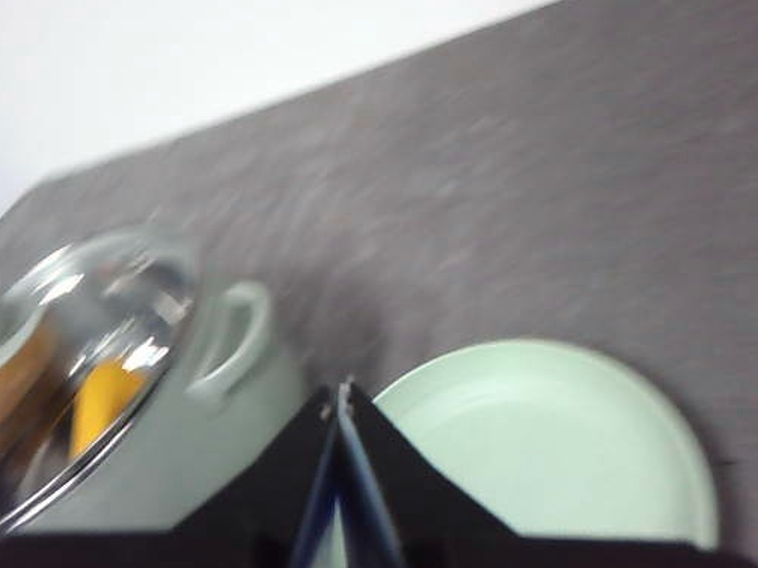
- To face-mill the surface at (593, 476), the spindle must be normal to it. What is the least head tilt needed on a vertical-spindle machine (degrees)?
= 3
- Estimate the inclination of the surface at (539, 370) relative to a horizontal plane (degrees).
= 42
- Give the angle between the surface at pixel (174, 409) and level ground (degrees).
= 84
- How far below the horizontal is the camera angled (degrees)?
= 38
